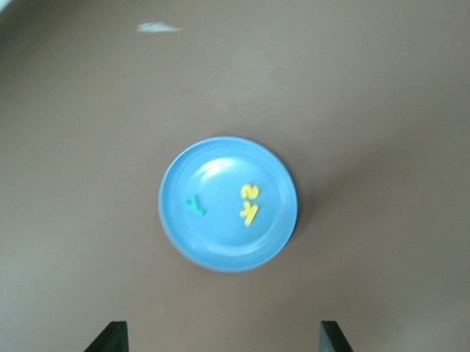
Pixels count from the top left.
I need the approach-axis distance from the fingertips to the blue plate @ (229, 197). -> 0.316 meters from the fingertips.
how much up/down does the arm need to go, in the tool frame, to face the blue plate straight on -> Estimate: 0.047 meters up.
